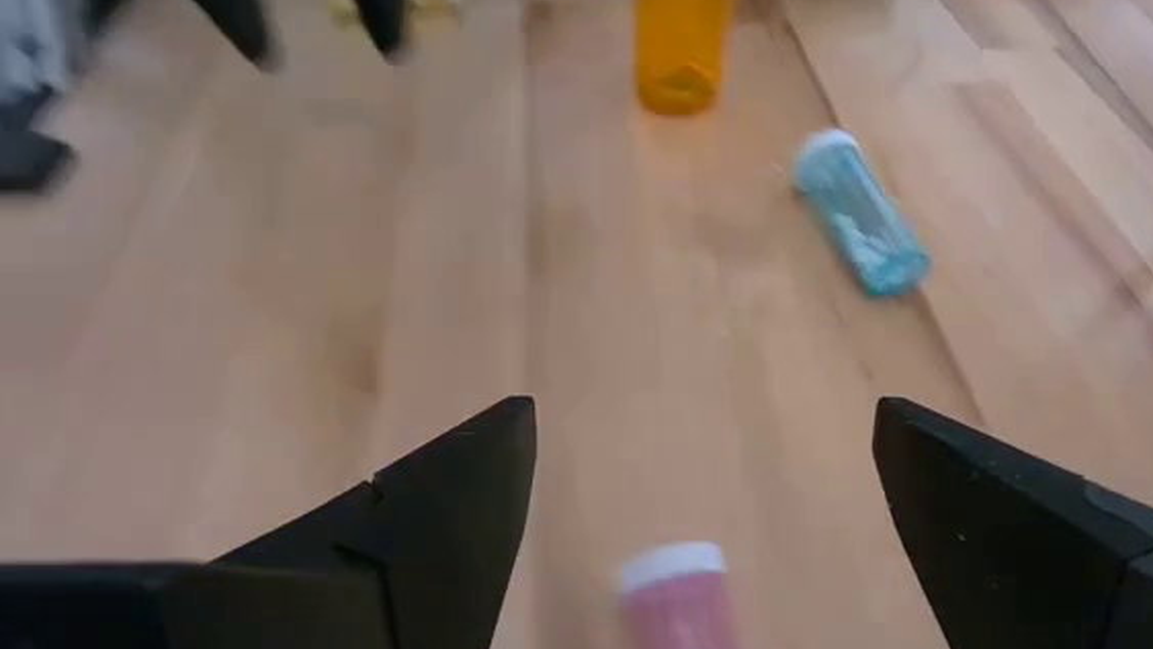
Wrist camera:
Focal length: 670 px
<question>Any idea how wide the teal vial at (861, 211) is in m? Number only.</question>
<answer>0.025</answer>
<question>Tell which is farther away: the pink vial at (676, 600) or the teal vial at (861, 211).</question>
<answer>teal vial</answer>
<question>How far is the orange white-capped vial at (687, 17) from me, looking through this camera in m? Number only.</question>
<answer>0.261</answer>
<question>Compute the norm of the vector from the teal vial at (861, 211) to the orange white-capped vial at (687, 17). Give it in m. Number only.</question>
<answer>0.103</answer>
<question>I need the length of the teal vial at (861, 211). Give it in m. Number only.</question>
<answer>0.067</answer>
